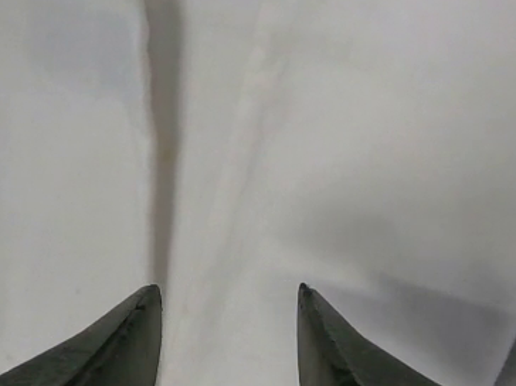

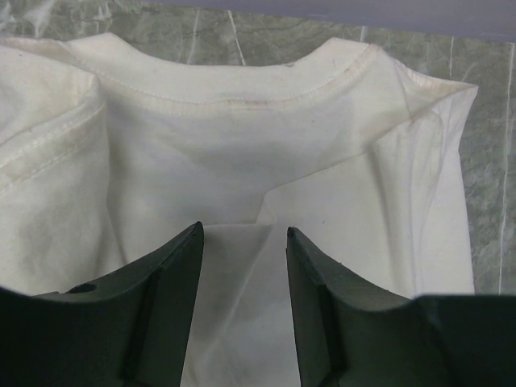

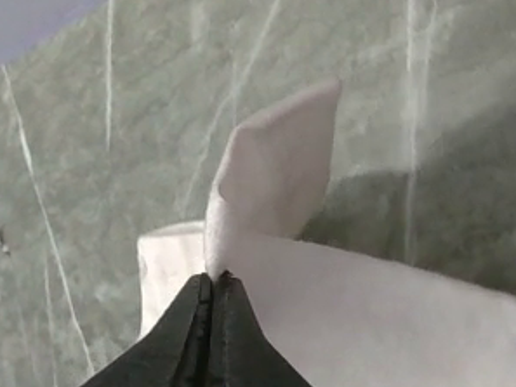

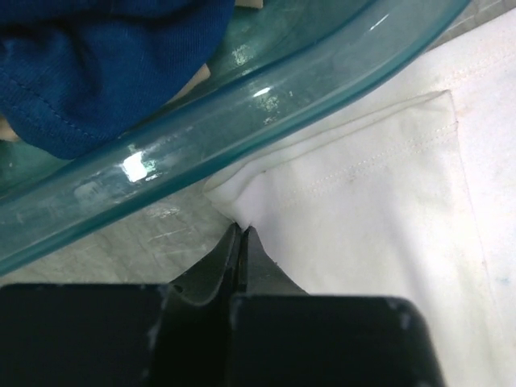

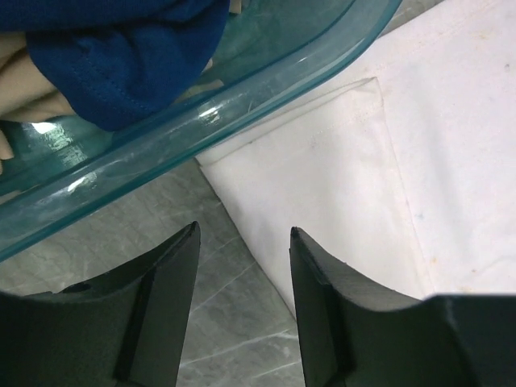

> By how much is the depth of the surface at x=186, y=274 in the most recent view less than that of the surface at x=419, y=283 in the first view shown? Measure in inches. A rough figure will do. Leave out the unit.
2
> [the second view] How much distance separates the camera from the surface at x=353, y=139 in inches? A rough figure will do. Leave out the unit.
8
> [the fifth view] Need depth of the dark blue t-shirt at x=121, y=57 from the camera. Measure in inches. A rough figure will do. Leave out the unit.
4
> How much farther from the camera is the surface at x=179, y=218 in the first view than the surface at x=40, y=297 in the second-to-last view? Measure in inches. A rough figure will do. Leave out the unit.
7
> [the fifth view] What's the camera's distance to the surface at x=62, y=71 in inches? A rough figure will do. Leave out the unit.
4
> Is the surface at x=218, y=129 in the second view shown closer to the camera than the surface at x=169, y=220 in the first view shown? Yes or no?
yes
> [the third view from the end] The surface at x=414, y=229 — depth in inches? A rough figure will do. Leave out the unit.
9
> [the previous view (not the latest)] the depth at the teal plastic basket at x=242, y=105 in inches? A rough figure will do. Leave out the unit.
3
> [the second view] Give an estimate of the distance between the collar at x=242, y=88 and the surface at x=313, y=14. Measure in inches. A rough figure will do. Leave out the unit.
3
